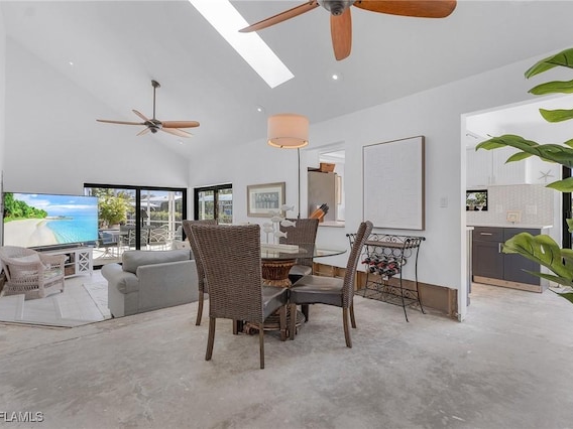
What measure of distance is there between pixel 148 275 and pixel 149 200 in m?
4.73

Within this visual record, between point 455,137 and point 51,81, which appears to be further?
point 51,81

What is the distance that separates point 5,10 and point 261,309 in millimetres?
5985

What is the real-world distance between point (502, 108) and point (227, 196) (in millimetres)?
5620

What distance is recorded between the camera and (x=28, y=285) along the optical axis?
14.3 feet

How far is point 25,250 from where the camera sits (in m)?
4.71

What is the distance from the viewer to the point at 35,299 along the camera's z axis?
178 inches

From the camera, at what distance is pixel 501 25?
8.27 ft

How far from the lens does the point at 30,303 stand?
4.25 m

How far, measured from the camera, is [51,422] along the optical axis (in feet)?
5.55

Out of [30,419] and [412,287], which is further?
[412,287]

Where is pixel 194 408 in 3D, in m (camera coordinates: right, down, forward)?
(-0.52, 1.09, 1.79)

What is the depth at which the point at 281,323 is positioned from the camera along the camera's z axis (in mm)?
2657

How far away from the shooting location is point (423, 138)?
342cm

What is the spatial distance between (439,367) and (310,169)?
342 centimetres

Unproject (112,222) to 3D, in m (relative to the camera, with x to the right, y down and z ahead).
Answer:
(-3.90, 0.17, 7.21)

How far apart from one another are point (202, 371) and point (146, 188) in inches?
245

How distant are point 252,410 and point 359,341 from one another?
1195mm

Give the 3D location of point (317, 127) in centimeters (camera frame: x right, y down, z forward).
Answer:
(47, -133, 477)

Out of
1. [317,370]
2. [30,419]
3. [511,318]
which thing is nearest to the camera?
[30,419]

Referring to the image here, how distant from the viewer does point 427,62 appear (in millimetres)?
3086

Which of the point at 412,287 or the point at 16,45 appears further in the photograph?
the point at 16,45

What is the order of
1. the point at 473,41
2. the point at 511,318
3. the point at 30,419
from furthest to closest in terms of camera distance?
the point at 511,318, the point at 473,41, the point at 30,419
